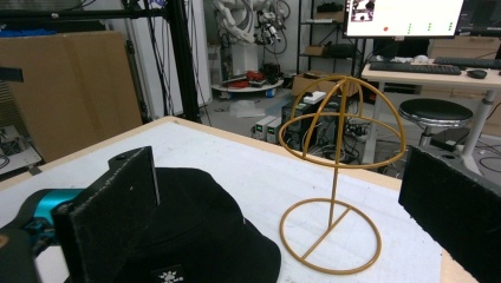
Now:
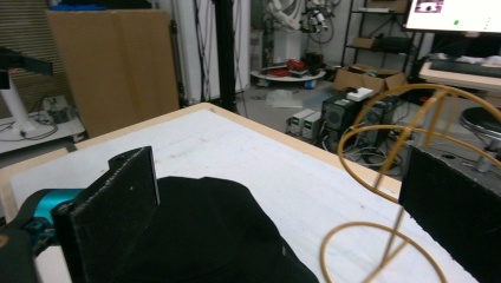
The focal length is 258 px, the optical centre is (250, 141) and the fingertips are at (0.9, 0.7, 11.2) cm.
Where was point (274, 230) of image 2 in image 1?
[234, 203]
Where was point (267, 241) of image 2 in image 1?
[229, 212]
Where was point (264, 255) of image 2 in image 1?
[226, 222]
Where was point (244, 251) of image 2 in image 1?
[209, 219]
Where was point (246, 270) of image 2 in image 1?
[212, 232]
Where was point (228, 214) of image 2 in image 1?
[194, 192]
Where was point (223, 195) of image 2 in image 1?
[189, 178]
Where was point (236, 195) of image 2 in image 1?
[200, 178]
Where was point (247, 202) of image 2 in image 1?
[210, 183]
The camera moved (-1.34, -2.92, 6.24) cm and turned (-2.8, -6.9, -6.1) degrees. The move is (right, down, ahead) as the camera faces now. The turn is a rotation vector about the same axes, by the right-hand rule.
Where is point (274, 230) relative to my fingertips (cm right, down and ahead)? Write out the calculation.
In image 1: (234, 203)
Lens distortion: small
Corrected for the turn = (234, 203) rotated by (2.8, 6.9, 6.1) degrees = (259, 189)
Parallax in y = 189 - 230 = -41 px
Pixels from centre = 189 - 141 = 48 px
Depth = (focal length * move down - pixels from centre * move ahead) / parallax = (258 * (-2.92) - 48 * 6.24) / (-41) = (-753.36 - 299.52) / (-41) = -1052.88 / (-41) = 25.7 cm
Right of the camera = (x - centre x) * depth / focal length = (274 - 250) * 25.7 / 258 = 2.4 cm
Down from the camera = (y - centre y) * depth / focal length = (230 - 141) * 25.7 / 258 = 8.9 cm
Offset = (right, down, depth) - fingertips = (2.4, 8.9, 25.7) - (0.9, 0.7, 11.2) = (1.5, 8.2, 14.5) cm
Between the fingers? no
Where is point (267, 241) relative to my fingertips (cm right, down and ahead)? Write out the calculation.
In image 1: (229, 212)
Lens distortion: small
Corrected for the turn = (229, 212) rotated by (2.8, 6.9, 6.1) degrees = (253, 197)
Parallax in y = 197 - 241 = -44 px
Pixels from centre = 197 - 141 = 56 px
Depth = (focal length * move down - pixels from centre * move ahead) / parallax = (258 * (-2.92) - 56 * 6.24) / (-44) = (-753.36 - 349.44) / (-44) = -1102.8 / (-44) = 25.1 cm
Right of the camera = (x - centre x) * depth / focal length = (267 - 250) * 25.1 / 258 = 1.7 cm
Down from the camera = (y - centre y) * depth / focal length = (241 - 141) * 25.1 / 258 = 9.7 cm
Offset = (right, down, depth) - fingertips = (1.7, 9.7, 25.1) - (0.9, 0.7, 11.2) = (0.8, 9.0, 13.9) cm
Between the fingers? no
